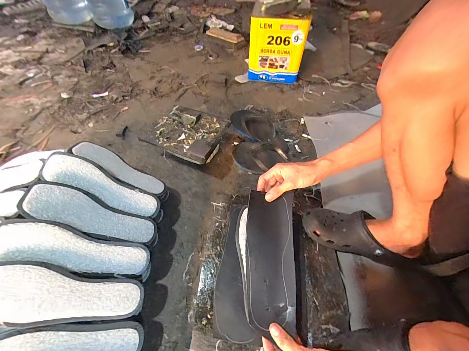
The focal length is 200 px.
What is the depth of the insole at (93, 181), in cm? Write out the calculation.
Opposite edges: (45, 162), (160, 209)
Actual size ≈ 29.1 cm
Apparent size = √((160 - 45)² + (209 - 162)²) = 124 px
Distance from the camera = focal length × actual size / apparent size = 200 × 29.1 / 124 = 46.9 cm
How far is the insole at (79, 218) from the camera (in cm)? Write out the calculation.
Opposite edges: (21, 198), (157, 237)
Actual size ≈ 30.8 cm
Apparent size = √((157 - 21)² + (237 - 198)²) = 141 px
Distance from the camera = focal length × actual size / apparent size = 200 × 30.8 / 141 = 43.7 cm
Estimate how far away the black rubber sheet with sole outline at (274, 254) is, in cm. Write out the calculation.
Opposite edges: (263, 194), (263, 335)
Actual size ≈ 29.5 cm
Apparent size = 335 - 194 = 141 px
Distance from the camera = focal length × actual size / apparent size = 200 × 29.5 / 141 = 41.8 cm
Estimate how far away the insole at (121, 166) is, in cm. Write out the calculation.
Opposite edges: (76, 143), (164, 193)
Actual size ≈ 26.5 cm
Apparent size = √((164 - 76)² + (193 - 143)²) = 101 px
Distance from the camera = focal length × actual size / apparent size = 200 × 26.5 / 101 = 52.5 cm
